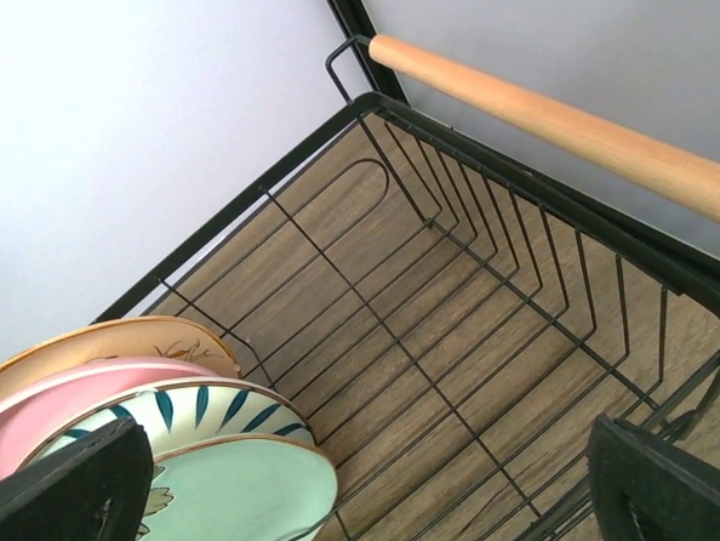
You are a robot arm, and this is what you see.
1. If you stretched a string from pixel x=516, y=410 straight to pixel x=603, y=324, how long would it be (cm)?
My estimate is 9.2 centimeters.
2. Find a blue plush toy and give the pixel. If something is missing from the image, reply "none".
none
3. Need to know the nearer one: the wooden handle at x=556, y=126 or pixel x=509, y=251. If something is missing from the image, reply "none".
The closer one is the wooden handle at x=556, y=126.
